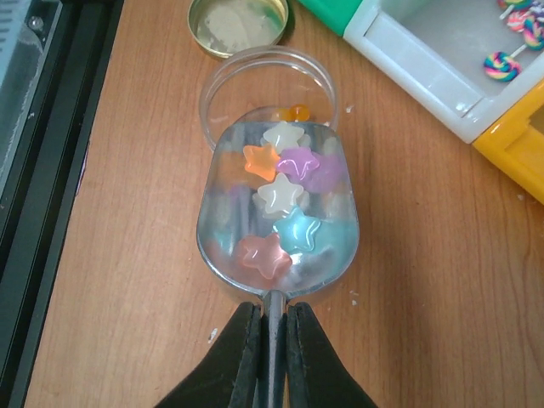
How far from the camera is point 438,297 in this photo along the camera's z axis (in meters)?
0.217

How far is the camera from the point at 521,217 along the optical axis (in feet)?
0.755

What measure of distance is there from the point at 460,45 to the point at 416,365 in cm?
24.7

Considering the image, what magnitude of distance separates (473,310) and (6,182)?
1.151 ft

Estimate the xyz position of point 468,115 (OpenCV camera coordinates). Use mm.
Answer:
(126, -57, 211)

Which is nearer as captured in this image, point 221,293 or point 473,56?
point 221,293

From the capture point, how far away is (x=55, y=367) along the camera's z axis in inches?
8.47

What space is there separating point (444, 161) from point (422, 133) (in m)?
0.027

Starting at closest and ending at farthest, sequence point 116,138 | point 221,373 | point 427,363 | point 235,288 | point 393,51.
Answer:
point 221,373, point 235,288, point 427,363, point 393,51, point 116,138

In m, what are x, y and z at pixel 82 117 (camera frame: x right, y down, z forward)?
(-0.157, -0.071, 0.272)

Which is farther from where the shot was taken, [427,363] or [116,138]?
[116,138]

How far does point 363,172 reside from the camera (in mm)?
245

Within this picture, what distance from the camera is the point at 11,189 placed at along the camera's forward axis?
0.254 metres

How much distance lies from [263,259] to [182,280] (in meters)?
0.135

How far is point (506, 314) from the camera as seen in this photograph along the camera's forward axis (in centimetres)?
21.2

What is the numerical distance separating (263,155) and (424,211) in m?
0.146

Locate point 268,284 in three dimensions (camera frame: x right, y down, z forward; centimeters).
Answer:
(-0.1, 2.5, 10.3)

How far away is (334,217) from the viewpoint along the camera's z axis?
0.402 feet

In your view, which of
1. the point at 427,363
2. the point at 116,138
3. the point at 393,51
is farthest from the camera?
the point at 116,138

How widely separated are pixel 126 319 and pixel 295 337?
0.190m

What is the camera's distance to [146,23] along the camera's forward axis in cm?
29.5

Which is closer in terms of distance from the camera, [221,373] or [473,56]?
[221,373]

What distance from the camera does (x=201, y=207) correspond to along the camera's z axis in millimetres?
123
